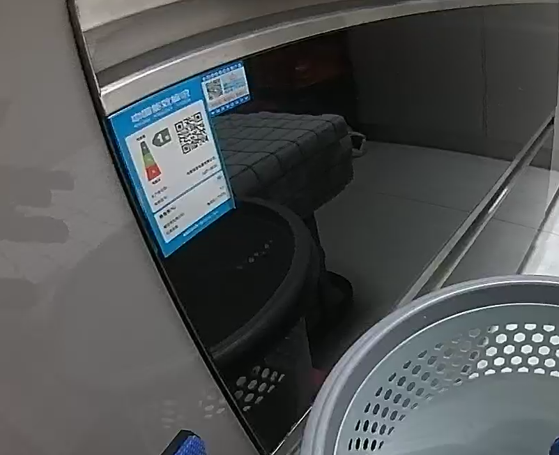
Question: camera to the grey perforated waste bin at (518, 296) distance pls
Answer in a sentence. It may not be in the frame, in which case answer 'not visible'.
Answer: The grey perforated waste bin at (518, 296) is at a depth of 26 centimetres.

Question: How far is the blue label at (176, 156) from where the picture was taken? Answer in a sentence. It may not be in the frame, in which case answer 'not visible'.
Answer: The blue label at (176, 156) lies at roughly 18 centimetres from the camera.

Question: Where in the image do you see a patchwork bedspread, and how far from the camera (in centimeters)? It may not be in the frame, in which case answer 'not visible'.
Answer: not visible

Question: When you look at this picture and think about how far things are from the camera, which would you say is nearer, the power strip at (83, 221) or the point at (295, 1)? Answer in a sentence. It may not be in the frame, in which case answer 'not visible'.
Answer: not visible

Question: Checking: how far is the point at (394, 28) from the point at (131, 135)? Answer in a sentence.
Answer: The distance of the point at (394, 28) from the point at (131, 135) is about 20 centimetres.

